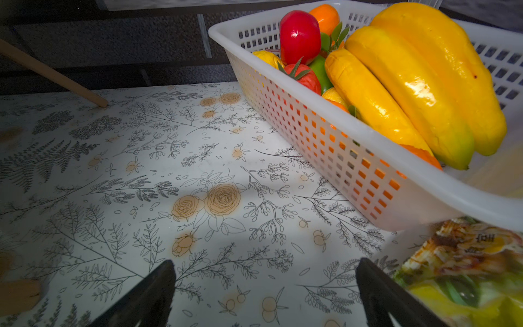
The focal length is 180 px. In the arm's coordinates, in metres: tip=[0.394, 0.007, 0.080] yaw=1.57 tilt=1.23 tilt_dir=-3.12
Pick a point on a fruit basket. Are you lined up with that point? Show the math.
Fruit basket: at (404, 194)
Going straight down, the gripper lands at: (269, 297)
Error right in the picture ~ 0.086 m
Error up in the picture ~ 0.038 m
Picture right, in the arm's axes = (cos(yaw), sin(yaw)) = (cos(1.57), sin(1.57)) = (0.001, 1.000)
Picture up, in the arm's axes = (-sin(yaw), cos(yaw)) = (-1.000, 0.001)
Move = error right * picture right + error up * picture up = 0.086 * (0.001, 1.000) + 0.038 * (-1.000, 0.001) = (-0.038, 0.086) m
Target = tip + move = (0.394, 0.007) + (-0.038, 0.086) = (0.356, 0.093) m
Distance to move = sqrt((-0.038)**2 + 0.086**2) = 0.094 m
Lined up (within 0.02 m)? 0.094 >= 0.02, so no
